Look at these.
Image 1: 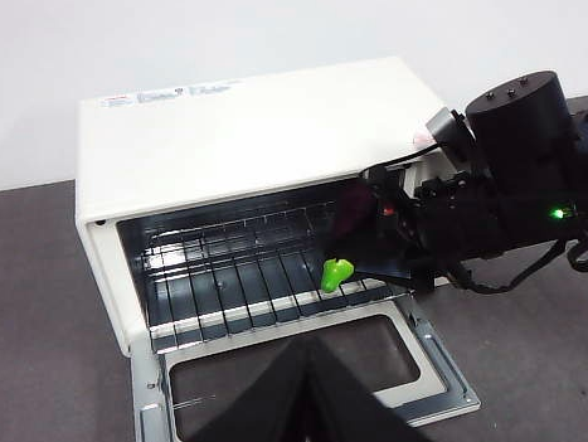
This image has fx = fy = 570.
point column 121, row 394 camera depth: 56.2 cm
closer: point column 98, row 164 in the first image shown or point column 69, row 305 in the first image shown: Point column 98, row 164 in the first image shown
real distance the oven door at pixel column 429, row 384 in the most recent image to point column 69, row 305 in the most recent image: 41.0 cm
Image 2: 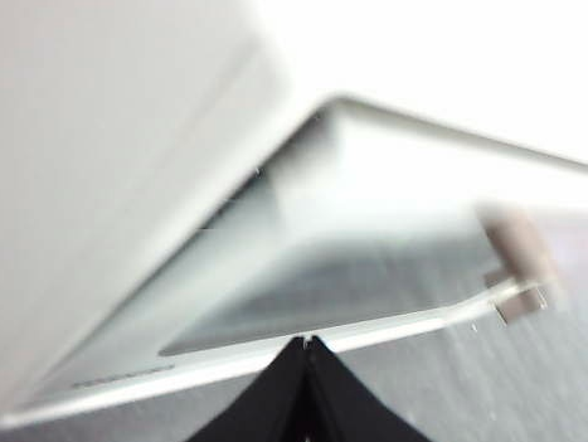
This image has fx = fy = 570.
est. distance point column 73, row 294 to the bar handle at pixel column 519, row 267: 15.9 cm
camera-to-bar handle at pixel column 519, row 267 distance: 21.6 cm
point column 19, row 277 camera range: 16.1 cm
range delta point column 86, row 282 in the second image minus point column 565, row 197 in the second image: -5.9 cm
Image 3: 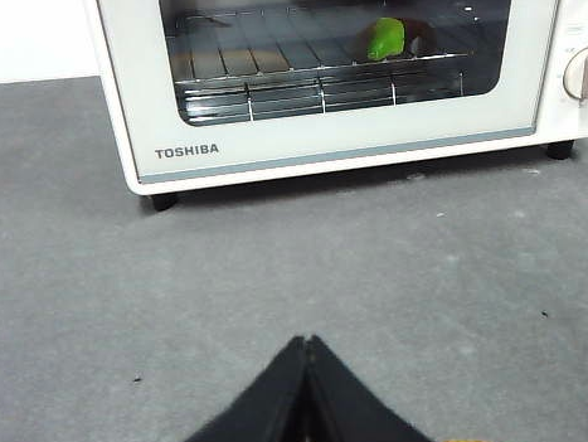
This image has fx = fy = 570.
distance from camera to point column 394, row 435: 8.4 cm
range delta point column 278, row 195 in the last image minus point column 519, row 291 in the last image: 11.2 cm
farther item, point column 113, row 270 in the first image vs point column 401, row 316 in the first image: Point column 401, row 316 in the first image
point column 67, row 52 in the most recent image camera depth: 71.5 cm
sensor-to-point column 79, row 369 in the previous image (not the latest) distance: 16.8 cm
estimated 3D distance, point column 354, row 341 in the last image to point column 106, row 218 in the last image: 21.9 cm
